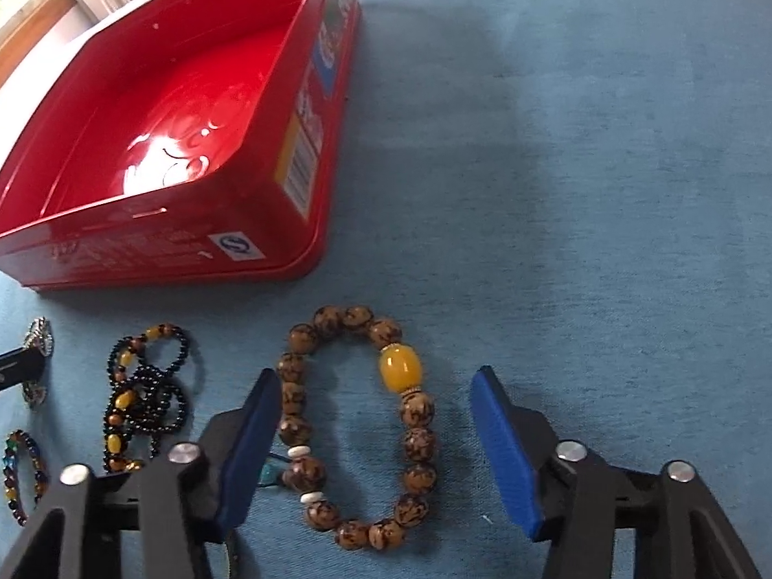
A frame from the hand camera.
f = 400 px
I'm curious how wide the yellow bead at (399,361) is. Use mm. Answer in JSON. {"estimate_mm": 14}
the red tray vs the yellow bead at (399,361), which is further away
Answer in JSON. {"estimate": "red tray"}
